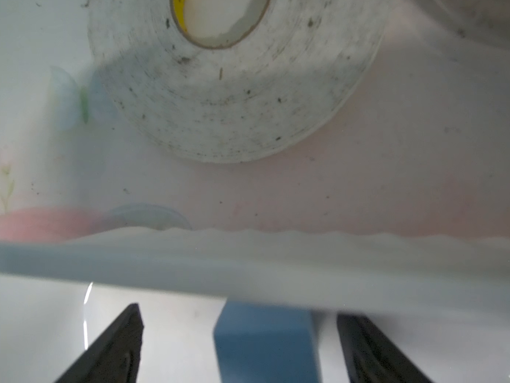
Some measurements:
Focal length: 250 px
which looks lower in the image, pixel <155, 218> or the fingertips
the fingertips
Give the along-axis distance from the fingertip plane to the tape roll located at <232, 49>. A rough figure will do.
roughly 5 centimeters
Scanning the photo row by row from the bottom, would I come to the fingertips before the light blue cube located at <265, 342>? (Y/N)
N
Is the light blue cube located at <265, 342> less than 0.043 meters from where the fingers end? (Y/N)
Y
